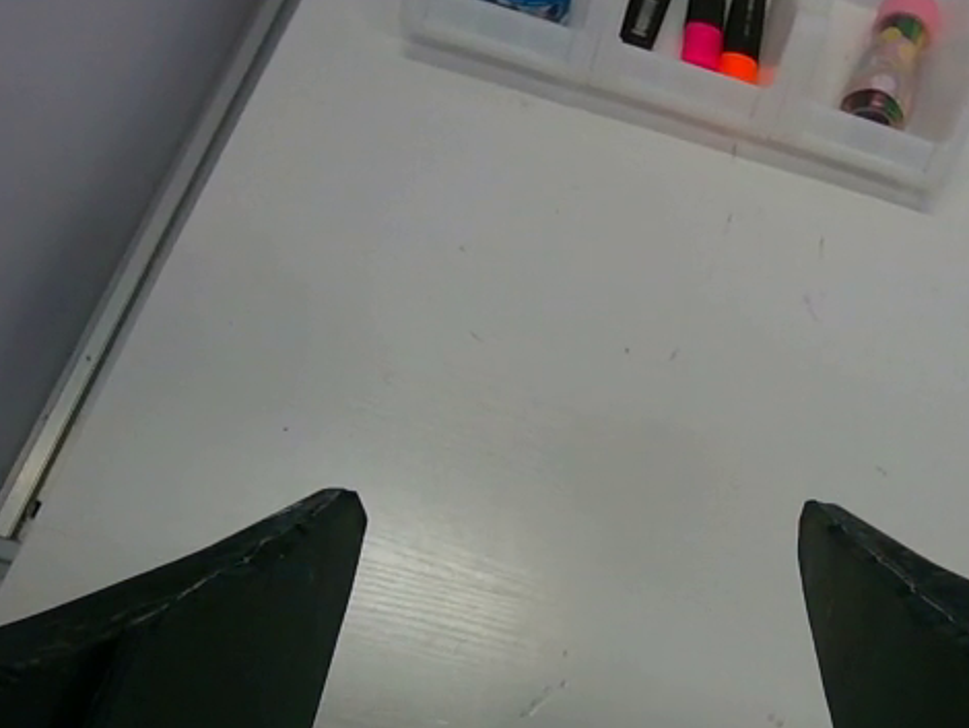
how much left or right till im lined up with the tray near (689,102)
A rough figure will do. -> For the tray near (689,102): 2 in to the right.
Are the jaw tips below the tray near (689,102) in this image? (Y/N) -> Y.
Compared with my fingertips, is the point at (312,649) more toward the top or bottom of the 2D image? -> The point at (312,649) is closer to the bottom edge than the fingertips.
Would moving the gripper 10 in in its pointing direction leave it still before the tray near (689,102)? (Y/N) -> Y
